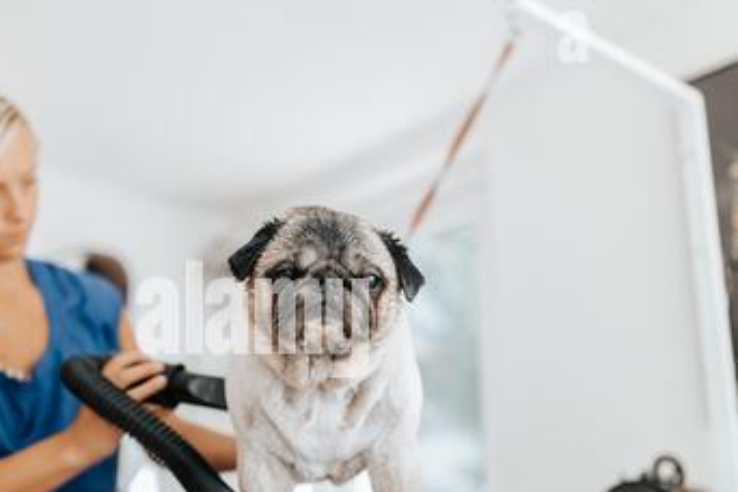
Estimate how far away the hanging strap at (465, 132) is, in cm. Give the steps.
Endpoints: (518, 28), (406, 239)
Physical size ≈ 21.2 cm
Apparent size = sqrt((518 - 406)^2 + (239 - 28)^2) = 239 px
Focal length ≈ 930 px
Depth = focal length * physical size / apparent size = 930 * 21.2 / 239 = 82.5 cm
